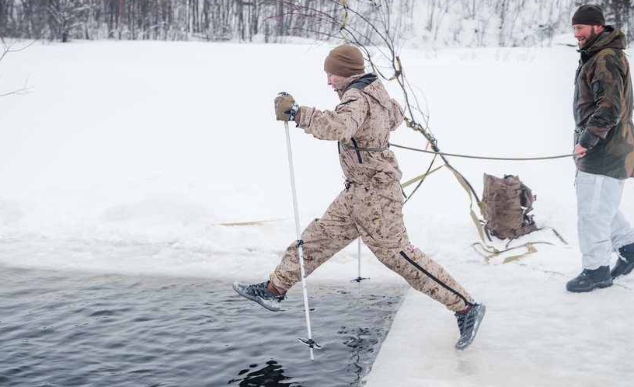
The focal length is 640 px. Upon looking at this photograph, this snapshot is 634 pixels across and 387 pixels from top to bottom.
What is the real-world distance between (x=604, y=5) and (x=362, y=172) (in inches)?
1308

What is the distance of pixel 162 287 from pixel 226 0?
43094mm

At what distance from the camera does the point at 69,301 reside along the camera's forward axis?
4.75 m

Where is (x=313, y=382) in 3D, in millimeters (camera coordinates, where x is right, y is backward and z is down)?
(-18, -3366, 1001)

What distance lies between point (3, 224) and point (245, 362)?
462cm

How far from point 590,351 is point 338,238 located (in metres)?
1.58

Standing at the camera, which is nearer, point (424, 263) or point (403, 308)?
point (424, 263)

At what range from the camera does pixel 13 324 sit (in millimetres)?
4214

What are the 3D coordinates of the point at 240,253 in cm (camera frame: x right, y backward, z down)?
(-75, -625, 59)

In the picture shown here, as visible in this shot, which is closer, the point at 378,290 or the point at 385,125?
the point at 385,125

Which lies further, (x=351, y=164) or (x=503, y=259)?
(x=503, y=259)

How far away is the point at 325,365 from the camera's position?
142 inches

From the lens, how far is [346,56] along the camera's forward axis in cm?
362

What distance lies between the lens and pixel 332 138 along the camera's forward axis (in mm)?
3354

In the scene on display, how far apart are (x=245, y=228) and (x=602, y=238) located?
3551 millimetres

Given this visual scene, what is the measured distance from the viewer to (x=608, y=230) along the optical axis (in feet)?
14.7

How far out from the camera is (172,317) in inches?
174

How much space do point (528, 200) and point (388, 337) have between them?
2.78 metres

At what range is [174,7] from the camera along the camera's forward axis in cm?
4348

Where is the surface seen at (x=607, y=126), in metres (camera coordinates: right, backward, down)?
(1.92, -4.23, -0.44)

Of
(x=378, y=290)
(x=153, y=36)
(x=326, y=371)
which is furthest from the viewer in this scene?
(x=153, y=36)

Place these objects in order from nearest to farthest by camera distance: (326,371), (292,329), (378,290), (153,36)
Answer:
(326,371) < (292,329) < (378,290) < (153,36)

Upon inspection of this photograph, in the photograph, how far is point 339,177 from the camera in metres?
9.82
